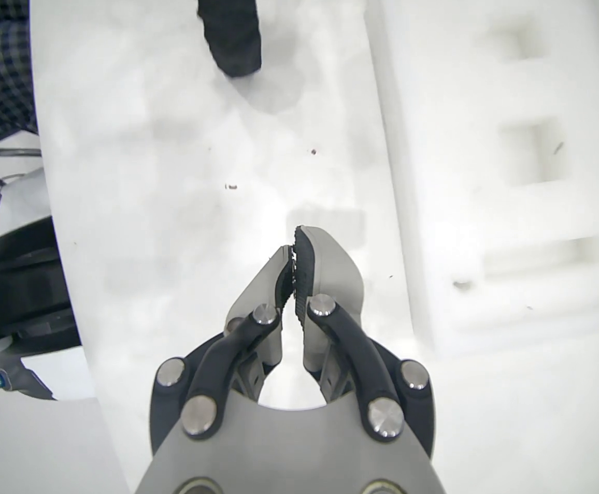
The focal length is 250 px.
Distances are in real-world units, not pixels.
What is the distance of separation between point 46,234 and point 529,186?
87.9 cm

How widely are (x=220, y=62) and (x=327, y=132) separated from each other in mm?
107

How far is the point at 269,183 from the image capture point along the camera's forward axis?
0.23m

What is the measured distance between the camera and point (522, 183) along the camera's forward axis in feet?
0.59

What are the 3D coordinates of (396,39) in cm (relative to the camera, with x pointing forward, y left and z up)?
(17.4, -7.3, 15.8)

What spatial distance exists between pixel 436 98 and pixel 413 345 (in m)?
0.21

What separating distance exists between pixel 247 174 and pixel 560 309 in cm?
29.0

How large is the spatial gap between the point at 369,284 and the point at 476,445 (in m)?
0.20

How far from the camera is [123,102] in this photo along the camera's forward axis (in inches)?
9.47

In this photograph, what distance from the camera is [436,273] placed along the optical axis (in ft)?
0.61

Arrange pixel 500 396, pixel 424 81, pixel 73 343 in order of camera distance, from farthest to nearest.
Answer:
pixel 73 343 → pixel 500 396 → pixel 424 81

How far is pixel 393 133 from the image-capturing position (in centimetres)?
19.7

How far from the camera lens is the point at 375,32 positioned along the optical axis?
7.51 inches

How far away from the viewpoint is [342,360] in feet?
0.24

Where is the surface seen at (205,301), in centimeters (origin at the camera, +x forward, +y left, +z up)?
(24.6, 9.5, -5.4)

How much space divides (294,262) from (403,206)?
5.14 inches

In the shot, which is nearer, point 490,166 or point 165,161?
point 490,166

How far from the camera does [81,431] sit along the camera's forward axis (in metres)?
1.02

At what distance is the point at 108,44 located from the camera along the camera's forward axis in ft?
0.78

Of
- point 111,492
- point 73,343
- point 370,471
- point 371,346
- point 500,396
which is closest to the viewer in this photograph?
point 370,471

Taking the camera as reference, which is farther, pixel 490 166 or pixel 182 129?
pixel 182 129

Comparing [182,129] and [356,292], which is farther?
[182,129]

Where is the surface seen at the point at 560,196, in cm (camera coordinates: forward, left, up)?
(17.7, -20.6, 4.0)
